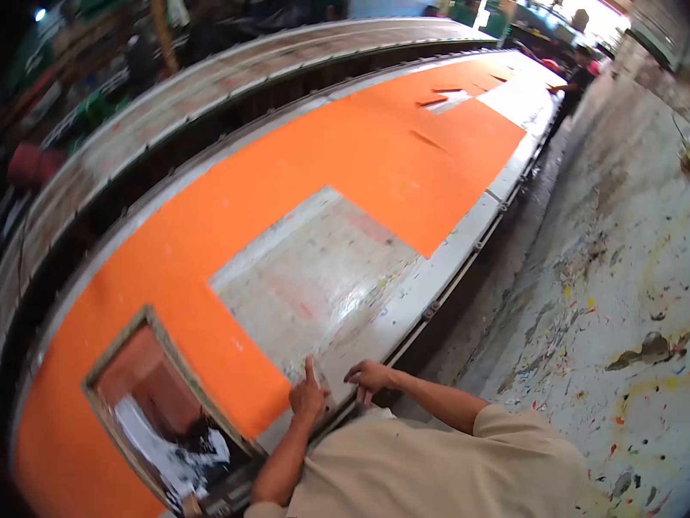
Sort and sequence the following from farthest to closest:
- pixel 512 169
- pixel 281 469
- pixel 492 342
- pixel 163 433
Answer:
pixel 492 342
pixel 512 169
pixel 163 433
pixel 281 469

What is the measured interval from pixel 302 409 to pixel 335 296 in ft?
1.155

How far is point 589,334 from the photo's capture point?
512 mm

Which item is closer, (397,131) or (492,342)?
(397,131)

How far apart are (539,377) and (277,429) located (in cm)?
81.8

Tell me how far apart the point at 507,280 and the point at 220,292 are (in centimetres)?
171.6

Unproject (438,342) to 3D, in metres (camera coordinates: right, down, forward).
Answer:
(0.581, 0.523, 1.537)

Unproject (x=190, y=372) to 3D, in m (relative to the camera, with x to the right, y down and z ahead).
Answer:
(-0.416, 0.297, 0.572)

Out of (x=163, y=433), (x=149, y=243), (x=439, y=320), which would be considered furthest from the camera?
(x=439, y=320)

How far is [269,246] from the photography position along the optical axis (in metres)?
0.858

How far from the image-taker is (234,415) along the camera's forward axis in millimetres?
601

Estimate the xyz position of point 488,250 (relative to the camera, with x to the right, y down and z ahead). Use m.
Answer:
(1.151, -0.076, 1.917)

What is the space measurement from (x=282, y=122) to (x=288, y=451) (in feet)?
3.993

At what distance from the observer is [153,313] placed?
23.86 inches

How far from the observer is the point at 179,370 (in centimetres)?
57.1

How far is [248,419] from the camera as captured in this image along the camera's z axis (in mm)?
597

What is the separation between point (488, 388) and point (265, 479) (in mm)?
944

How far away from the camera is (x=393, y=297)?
0.797 meters

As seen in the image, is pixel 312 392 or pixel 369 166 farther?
pixel 369 166

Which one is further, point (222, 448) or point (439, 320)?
point (439, 320)

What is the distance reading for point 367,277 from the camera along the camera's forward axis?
2.699ft

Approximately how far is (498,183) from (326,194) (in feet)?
2.589

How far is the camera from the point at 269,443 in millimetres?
544
